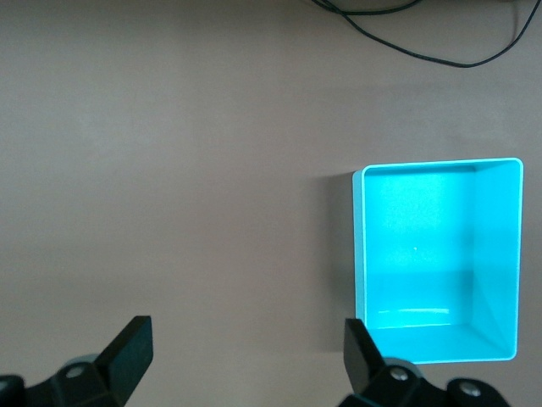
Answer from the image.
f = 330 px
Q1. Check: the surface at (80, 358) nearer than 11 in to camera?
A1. no

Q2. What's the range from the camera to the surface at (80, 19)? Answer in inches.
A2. 22.1

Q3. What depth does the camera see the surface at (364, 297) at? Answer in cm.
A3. 52.4

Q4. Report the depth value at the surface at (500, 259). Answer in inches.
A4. 21.5

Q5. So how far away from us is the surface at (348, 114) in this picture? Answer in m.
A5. 0.578

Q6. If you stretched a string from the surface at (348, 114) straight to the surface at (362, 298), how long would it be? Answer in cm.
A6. 32.0

